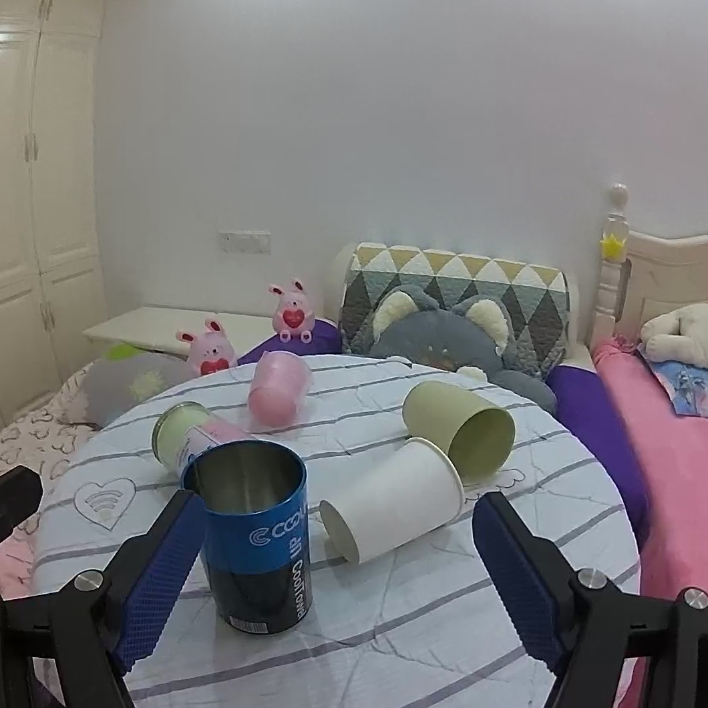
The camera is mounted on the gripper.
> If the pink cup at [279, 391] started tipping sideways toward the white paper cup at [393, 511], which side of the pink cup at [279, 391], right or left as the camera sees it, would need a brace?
Right.
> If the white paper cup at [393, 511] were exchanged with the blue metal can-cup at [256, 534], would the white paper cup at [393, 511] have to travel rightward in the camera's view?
No.
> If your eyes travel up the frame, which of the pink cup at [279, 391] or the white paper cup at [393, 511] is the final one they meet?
The pink cup.
